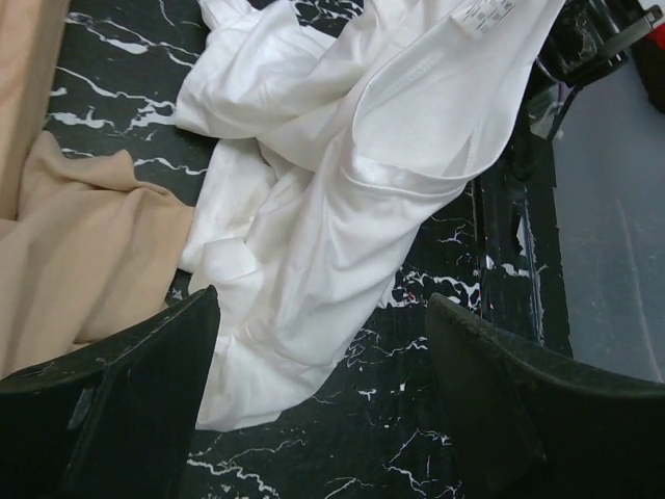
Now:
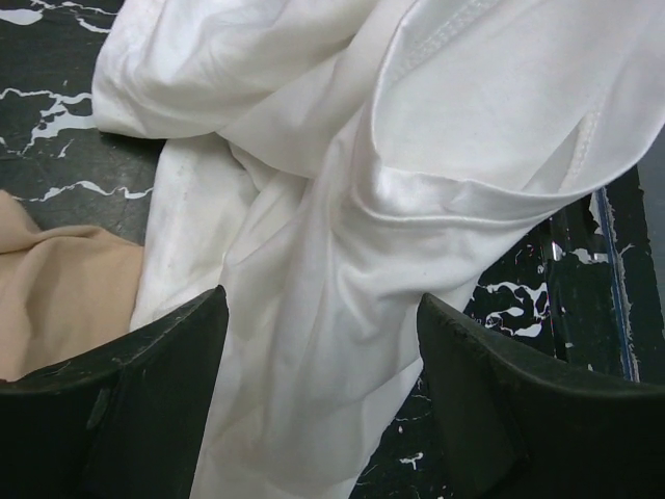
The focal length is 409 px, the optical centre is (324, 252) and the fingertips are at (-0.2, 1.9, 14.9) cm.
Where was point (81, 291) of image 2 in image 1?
[151, 227]
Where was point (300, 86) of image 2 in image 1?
[316, 115]
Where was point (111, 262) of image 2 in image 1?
[171, 213]
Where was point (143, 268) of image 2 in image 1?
[195, 219]
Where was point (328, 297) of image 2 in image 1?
[322, 235]
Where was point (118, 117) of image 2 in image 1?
[192, 120]
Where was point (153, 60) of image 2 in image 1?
[226, 87]
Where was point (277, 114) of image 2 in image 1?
[300, 130]
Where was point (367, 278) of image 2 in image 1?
[345, 226]
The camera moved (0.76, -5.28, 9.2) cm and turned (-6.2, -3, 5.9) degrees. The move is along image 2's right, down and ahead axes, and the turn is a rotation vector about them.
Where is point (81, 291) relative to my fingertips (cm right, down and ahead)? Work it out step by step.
Match in image 1: (151, 227)
Lens distortion: small
Without the rotation = (151, 227) rotated by (6.2, 3, -5.9) degrees = (170, 200)
Disparity in y = 200 - 291 = -91 px
Pixels from centre = 200 - 252 = -52 px
Depth = (focal length * move down - pixels from centre * move ahead) / disparity = (409 * (-5.28) - (-52) * 9.2) / (-91) = (-2159.52 - (-478.4)) / (-91) = -1681.12 / (-91) = 18.5 cm
Right of the camera = (x - centre x) * depth / focal length = (81 - 324) * 18.5 / 409 = -11.0 cm
Down from the camera = (y - centre y) * depth / focal length = (291 - 252) * 18.5 / 409 = 1.8 cm
From the fingertips = (right, down, depth) - fingertips = (-11.0, 1.8, 18.5) - (-0.2, 1.9, 14.9) = (-10.8, -0.1, 3.6) cm
Between the fingers? no
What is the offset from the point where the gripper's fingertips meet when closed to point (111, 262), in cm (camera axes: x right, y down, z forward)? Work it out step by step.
Match in image 1: (171, 213)
Lens distortion: small
Without the rotation = (171, 213) rotated by (6.2, 3, -5.9) degrees = (188, 184)
Disparity in y = 184 - 262 = -78 px
Pixels from centre = 184 - 252 = -68 px
Depth = (focal length * move down - pixels from centre * move ahead) / disparity = (409 * (-5.28) - (-68) * 9.2) / (-78) = (-2159.52 - (-625.6)) / (-78) = -1533.92 / (-78) = 19.7 cm
Right of the camera = (x - centre x) * depth / focal length = (111 - 324) * 19.7 / 409 = -10.3 cm
Down from the camera = (y - centre y) * depth / focal length = (262 - 252) * 19.7 / 409 = 0.5 cm
From the fingertips = (right, down, depth) - fingertips = (-10.3, 0.5, 19.7) - (-0.2, 1.9, 14.9) = (-10.1, -1.4, 4.8) cm
Between the fingers? no
